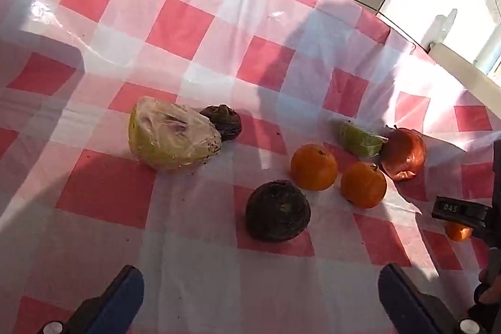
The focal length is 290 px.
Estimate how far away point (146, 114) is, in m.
0.17
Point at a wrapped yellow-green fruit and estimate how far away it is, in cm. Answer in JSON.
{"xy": [170, 137], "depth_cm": 17.0}
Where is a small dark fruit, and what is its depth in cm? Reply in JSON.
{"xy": [223, 119], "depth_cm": 23.4}
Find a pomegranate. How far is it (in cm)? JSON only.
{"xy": [404, 153], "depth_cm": 31.5}
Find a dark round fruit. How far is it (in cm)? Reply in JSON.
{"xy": [278, 211], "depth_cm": 17.9}
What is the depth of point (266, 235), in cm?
18.0
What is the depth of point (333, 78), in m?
0.34
